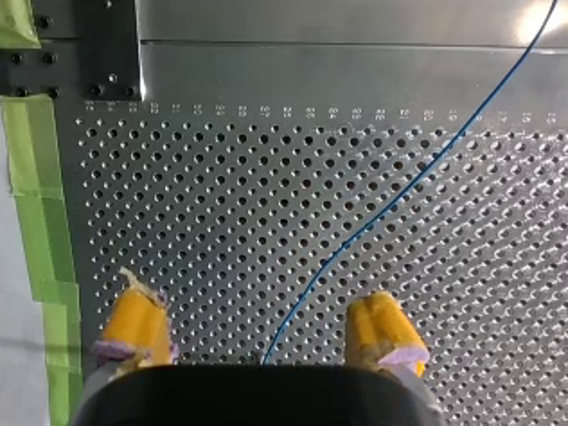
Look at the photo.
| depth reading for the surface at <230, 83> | 47.2 centimetres |
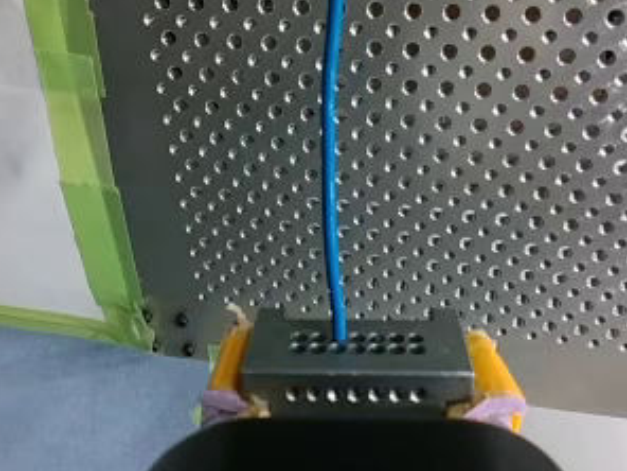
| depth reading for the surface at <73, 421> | 63.5 centimetres |
